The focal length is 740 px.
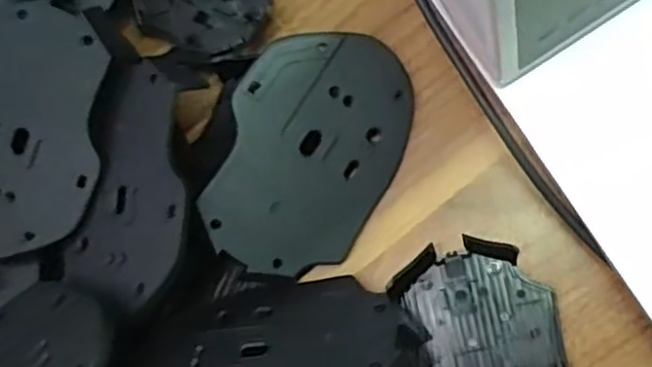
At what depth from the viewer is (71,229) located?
34.2cm

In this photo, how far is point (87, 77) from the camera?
0.34m

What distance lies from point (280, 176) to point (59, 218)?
0.10 metres

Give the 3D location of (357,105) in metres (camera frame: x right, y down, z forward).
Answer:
(0.015, -0.034, 0.332)

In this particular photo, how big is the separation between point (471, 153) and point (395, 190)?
38 millimetres

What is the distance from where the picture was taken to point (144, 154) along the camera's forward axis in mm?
328

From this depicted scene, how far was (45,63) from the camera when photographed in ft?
1.11

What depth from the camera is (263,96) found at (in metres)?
0.32

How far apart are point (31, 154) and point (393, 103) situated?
162 mm

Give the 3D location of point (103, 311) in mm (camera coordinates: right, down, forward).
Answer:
(-90, 53, 313)

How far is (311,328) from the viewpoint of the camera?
310mm

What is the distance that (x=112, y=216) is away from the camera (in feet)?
1.10

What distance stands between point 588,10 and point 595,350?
141 mm

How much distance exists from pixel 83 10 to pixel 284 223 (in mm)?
127

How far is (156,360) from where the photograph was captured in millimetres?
308

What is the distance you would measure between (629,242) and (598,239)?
1.2cm

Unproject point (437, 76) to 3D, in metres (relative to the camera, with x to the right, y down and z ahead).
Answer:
(0.051, -0.049, 0.334)

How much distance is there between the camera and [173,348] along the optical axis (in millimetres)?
313
